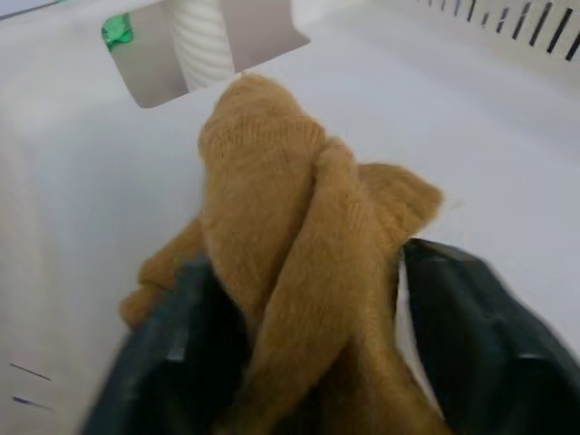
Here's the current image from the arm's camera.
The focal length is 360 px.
The actual distance between the mustard yellow sock at [290, 209] and the spot at [472, 285] is close to 1.5in.
The camera's distance to the mustard yellow sock at [290, 209] comes out to 2.9in.
The actual distance between the spot at [376, 221] and the spot at [359, 369] is close to 1.3in.
The camera sees the spot at [359, 369] at a depth of 2.5in.
The 3D distance between the spot at [323, 399] and the spot at [336, 295] comes to 0.8in.
